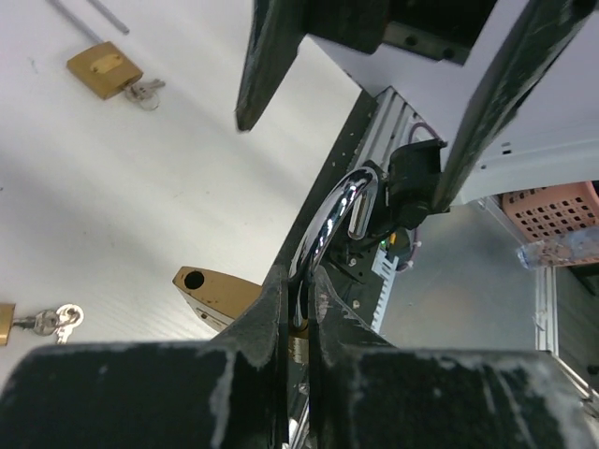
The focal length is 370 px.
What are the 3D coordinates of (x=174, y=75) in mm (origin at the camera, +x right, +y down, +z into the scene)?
(-155, -176, 431)

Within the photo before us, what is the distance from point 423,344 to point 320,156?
0.307m

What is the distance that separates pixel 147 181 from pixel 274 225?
0.152 metres

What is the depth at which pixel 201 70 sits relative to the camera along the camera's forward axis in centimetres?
45.6

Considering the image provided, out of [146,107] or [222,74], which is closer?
[146,107]

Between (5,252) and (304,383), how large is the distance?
0.302m

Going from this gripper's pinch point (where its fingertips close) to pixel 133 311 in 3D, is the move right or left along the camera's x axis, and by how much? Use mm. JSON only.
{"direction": "left", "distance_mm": 152}

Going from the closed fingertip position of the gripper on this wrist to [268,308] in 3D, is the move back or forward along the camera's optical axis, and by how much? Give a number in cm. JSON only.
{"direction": "back", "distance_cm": 5.2}

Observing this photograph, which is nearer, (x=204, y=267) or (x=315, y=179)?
(x=204, y=267)

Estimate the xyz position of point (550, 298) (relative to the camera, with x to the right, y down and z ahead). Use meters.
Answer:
(0.537, 0.164, 0.791)

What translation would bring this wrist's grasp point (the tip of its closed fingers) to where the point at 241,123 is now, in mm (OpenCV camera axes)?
(-25, -62, 8)

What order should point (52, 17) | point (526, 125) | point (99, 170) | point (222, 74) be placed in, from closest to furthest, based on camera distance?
point (99, 170) < point (52, 17) < point (222, 74) < point (526, 125)

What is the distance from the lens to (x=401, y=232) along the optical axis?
22.51 inches

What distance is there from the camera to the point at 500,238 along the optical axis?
2.478ft

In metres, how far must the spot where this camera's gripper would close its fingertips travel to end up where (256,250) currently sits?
0.276

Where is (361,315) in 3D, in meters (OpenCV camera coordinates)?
(0.072, 0.118, 0.469)

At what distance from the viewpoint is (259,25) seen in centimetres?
14.4

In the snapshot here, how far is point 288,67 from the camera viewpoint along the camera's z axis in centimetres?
18.2

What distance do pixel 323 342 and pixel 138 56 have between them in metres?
0.444

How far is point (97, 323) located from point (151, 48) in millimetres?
314

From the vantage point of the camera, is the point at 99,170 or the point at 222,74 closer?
the point at 99,170

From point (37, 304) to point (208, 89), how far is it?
29.9 centimetres

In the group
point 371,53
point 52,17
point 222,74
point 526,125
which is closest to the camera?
point 371,53

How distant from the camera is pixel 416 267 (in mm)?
567

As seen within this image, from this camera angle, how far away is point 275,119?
1.652ft

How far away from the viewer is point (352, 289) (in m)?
0.474

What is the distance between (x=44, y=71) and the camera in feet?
1.138
